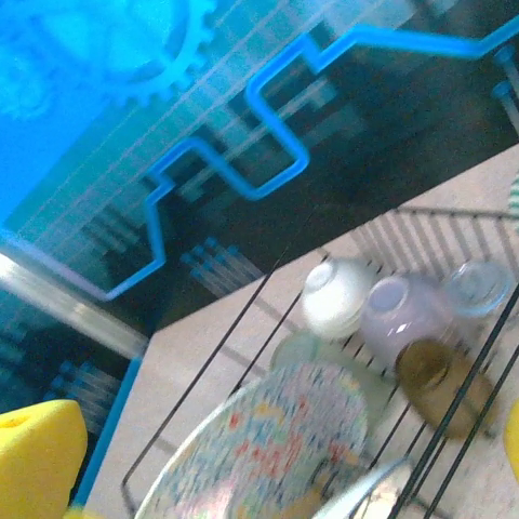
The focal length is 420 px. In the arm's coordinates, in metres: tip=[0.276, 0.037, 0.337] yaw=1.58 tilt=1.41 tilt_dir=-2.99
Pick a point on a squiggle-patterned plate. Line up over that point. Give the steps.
Squiggle-patterned plate: pixel (248, 462)
Spot straight below the gripper: below the picture
Offset right in the picture ~ -0.169 m
Offset up in the picture ~ 0.102 m
Picture right, in the arm's axes = (cos(yaw), sin(yaw)) = (cos(1.58), sin(1.58)) = (-0.009, 1.000)
Picture up, in the arm's axes = (-sin(yaw), cos(yaw)) = (-1.000, -0.009)
Move = offset right * picture right + offset up * picture up = -0.169 * (-0.009, 1.000) + 0.102 * (-1.000, -0.009) = (-0.100, -0.170) m
Target = tip + move = (0.276, 0.037) + (-0.100, -0.170) = (0.176, -0.133) m
Distance to move = sqrt((-0.100)**2 + (-0.170)**2) = 0.197 m
Lined up before moving (within 0.02 m)? 0.197 >= 0.02, so no
